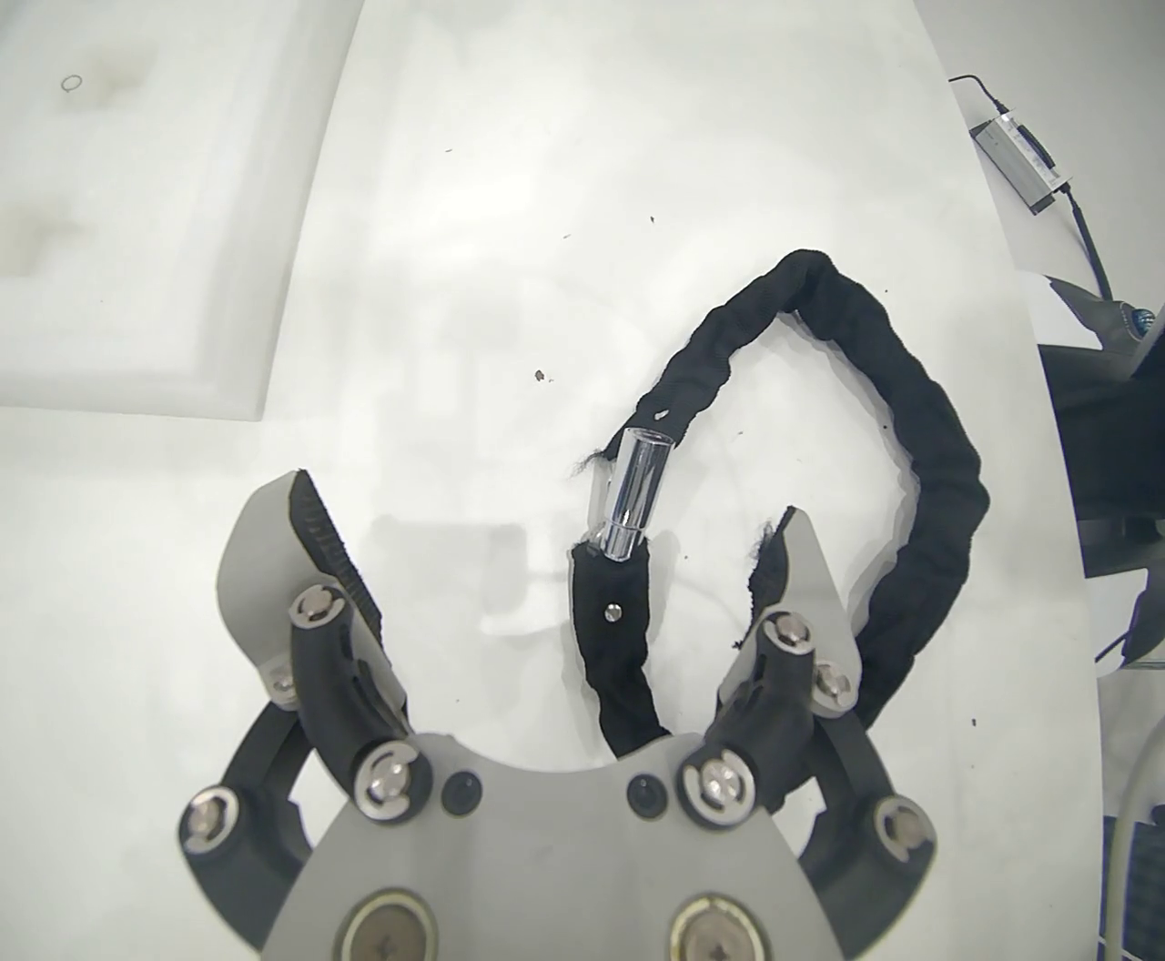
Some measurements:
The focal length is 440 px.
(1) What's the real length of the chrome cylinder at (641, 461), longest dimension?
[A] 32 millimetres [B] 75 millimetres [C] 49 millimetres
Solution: C
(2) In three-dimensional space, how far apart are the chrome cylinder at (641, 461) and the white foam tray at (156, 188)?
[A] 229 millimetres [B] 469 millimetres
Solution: A
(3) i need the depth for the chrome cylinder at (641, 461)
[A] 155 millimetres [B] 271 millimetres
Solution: A
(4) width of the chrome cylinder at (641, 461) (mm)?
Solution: 18 millimetres
